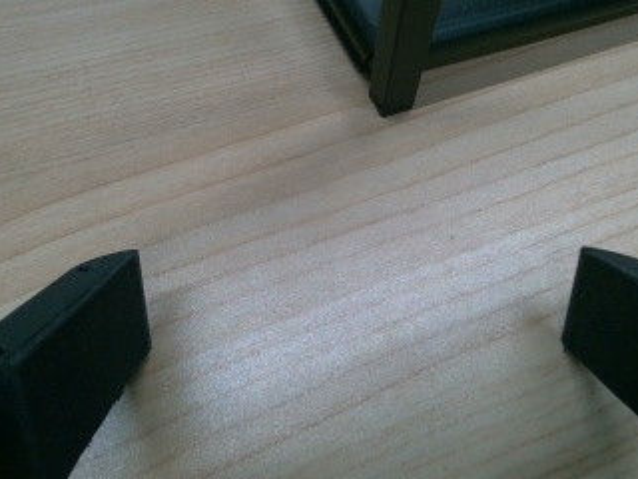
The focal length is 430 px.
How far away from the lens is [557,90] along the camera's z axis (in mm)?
111

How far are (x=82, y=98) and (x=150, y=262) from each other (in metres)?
0.050

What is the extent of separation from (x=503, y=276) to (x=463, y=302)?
0.011 m

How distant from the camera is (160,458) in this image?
0.238 ft

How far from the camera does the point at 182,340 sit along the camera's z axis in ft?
0.266

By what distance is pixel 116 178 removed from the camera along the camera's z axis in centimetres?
9.5

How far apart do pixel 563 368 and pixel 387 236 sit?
0.041 metres

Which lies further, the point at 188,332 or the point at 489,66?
the point at 489,66

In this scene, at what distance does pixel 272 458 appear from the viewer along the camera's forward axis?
7.3cm

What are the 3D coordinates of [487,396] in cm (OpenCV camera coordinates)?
(3.1, 2.8, 7.9)

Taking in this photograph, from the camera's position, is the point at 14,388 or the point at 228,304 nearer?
the point at 14,388

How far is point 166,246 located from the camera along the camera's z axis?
0.291 feet

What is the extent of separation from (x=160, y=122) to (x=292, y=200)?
0.038 m

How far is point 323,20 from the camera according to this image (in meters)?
0.119

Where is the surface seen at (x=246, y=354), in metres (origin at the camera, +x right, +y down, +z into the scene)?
(-0.014, 0.021, 0.080)

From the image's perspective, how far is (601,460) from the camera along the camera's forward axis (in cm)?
7.5

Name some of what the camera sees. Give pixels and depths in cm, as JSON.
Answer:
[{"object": "rack leg", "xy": [399, 54], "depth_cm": 9.0}]

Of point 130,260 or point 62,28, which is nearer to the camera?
point 130,260
